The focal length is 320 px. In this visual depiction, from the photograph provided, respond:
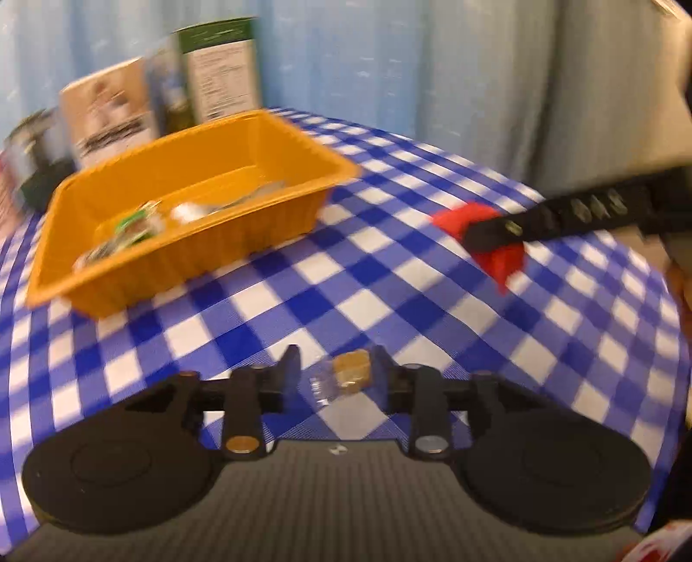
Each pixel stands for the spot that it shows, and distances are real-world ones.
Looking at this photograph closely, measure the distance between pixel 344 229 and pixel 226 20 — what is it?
1.121ft

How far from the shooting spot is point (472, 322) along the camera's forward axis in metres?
0.21

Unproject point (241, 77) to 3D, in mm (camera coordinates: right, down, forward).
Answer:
(-136, -278, 383)

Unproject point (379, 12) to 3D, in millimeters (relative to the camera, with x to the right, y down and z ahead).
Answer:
(114, -703, 652)

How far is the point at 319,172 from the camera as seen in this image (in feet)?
0.89

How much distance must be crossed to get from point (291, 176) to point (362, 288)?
15.2 cm

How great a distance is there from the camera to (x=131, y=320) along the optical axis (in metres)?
0.21

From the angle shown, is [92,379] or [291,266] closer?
[92,379]

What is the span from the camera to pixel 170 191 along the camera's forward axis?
13.35 inches

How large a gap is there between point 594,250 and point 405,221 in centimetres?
21.0

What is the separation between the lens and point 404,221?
0.977 feet

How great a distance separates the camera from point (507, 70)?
31.97 inches

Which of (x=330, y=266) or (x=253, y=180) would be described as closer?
(x=330, y=266)

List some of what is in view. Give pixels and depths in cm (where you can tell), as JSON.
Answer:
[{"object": "red packet", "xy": [463, 218], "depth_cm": 18.4}, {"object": "orange tray", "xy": [195, 130], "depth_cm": 32.3}, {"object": "small clear-wrapped brown snack", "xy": [353, 370]}]

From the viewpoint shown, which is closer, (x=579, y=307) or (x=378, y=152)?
(x=579, y=307)

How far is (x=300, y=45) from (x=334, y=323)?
0.75m

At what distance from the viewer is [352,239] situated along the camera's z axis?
279 millimetres

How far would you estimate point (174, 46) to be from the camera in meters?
0.30
